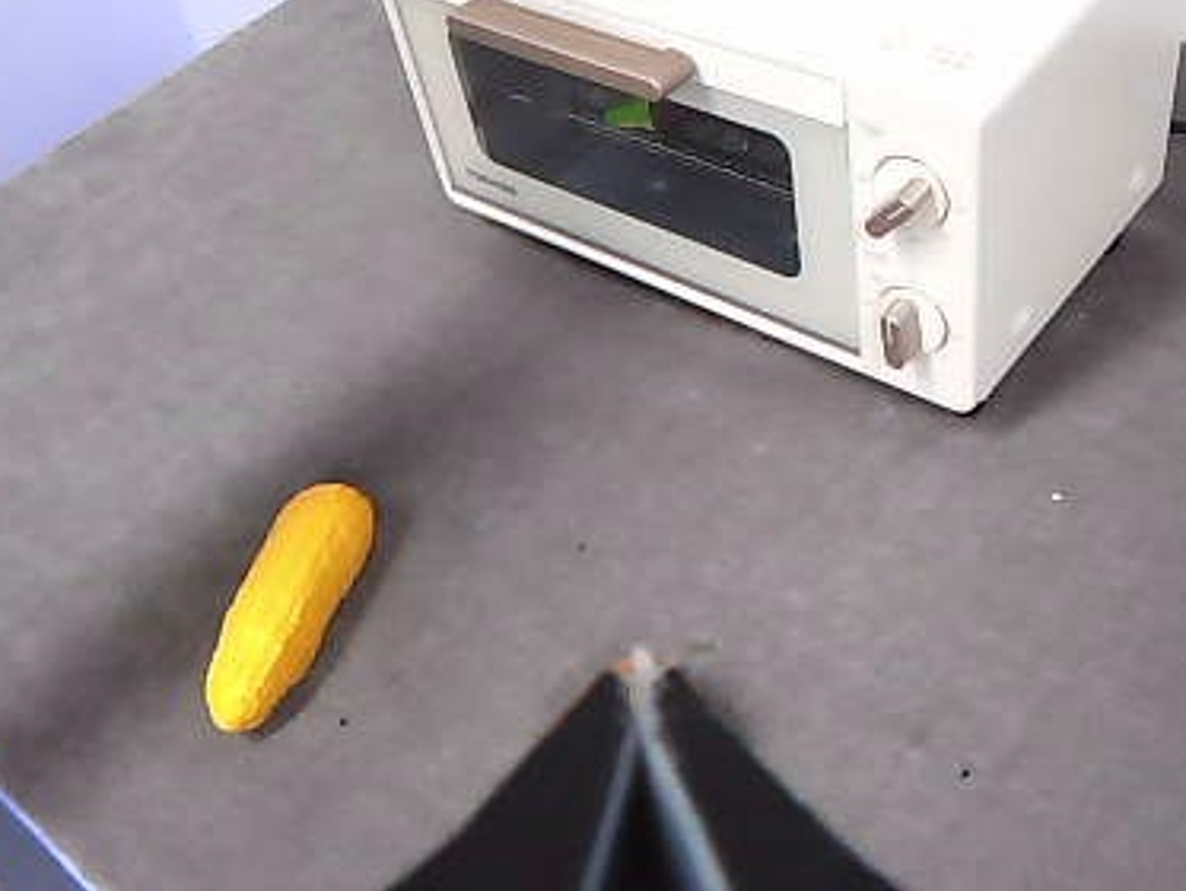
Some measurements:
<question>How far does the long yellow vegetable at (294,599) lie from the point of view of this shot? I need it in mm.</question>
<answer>approx. 663 millimeters</answer>
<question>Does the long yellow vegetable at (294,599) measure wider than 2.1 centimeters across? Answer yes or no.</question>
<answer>yes</answer>
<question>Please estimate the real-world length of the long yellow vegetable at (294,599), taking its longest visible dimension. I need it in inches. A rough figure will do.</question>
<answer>approx. 5 inches</answer>
